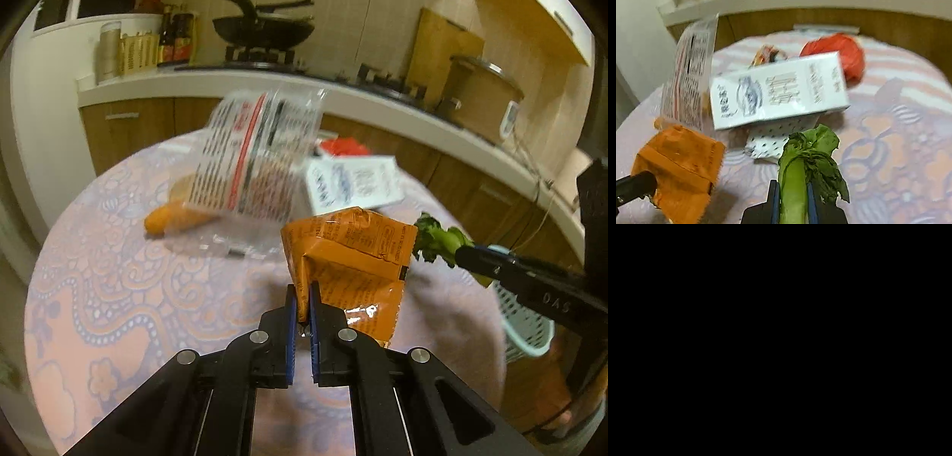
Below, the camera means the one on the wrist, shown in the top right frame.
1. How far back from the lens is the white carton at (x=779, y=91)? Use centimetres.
About 21.6 cm from the camera.
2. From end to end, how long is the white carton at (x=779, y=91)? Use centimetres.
It's 13.2 cm long.
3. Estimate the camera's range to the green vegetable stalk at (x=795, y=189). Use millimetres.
112 mm, roughly.
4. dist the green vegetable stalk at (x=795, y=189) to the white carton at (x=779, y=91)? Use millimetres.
About 124 mm apart.
